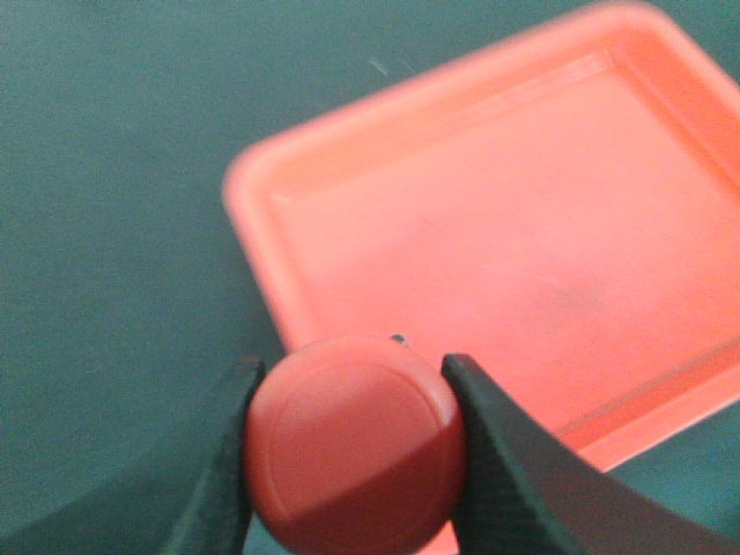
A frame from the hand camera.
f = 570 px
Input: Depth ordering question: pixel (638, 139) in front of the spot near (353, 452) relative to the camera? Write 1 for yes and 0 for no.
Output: 0
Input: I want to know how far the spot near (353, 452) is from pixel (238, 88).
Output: 15.4 inches.
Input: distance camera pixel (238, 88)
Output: 17.1 inches.
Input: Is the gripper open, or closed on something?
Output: It's closed on a round object held between its two fingers.
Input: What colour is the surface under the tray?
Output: The surface is dark green, leaning towards teal.
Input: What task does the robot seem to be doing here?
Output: Moving a round object to or from a tray
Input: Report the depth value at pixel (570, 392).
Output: 12.7 inches.
